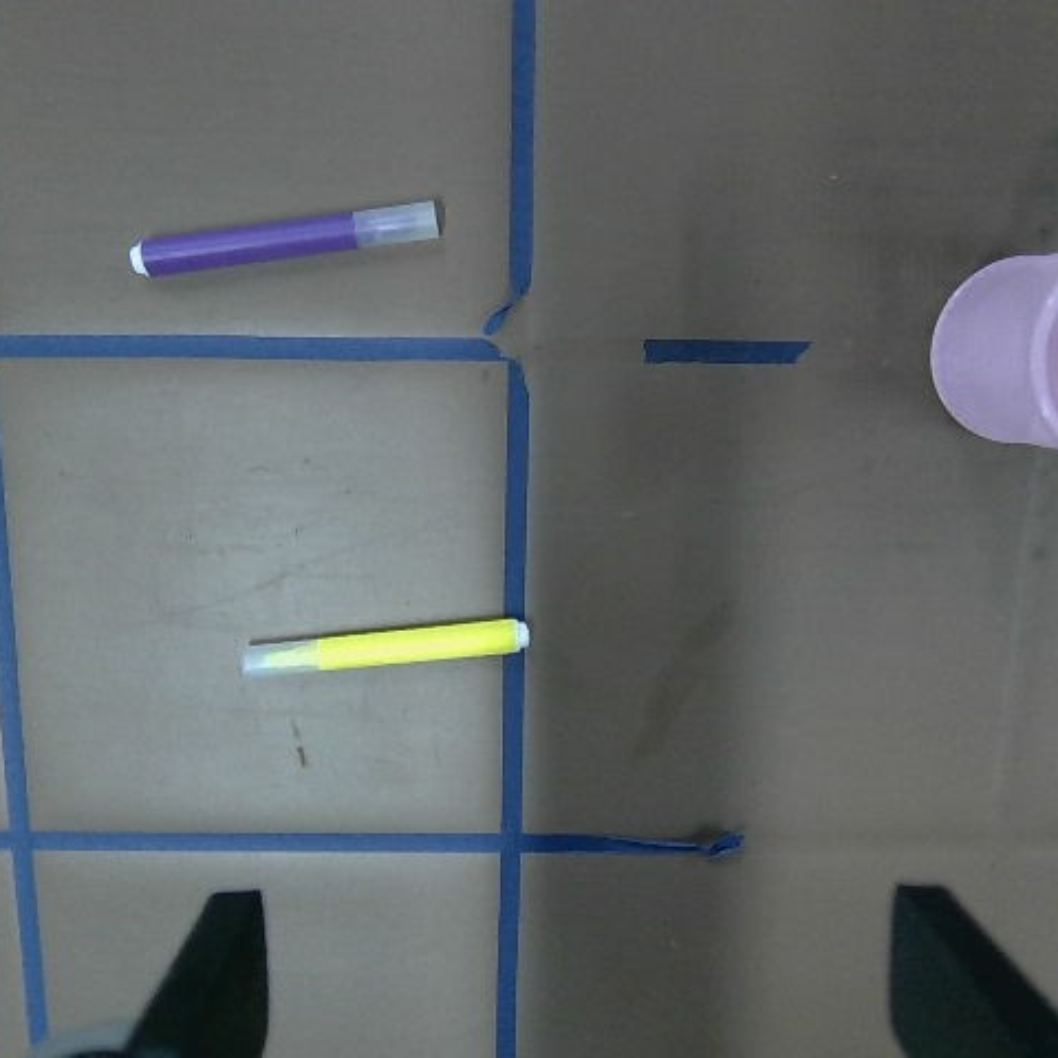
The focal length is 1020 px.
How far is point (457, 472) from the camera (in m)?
0.467
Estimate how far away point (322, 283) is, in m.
0.451
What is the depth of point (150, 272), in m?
0.442
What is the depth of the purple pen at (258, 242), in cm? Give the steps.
Physical size ~ 13.3 cm
Endpoints: (130, 260), (436, 218)
Size in pixels = sqrt((436 - 130)**2 + (260 - 218)**2) = 309 px
Distance from the camera = focal length * physical size / size in pixels = 1020 * 13.3 / 309 = 43.9 cm
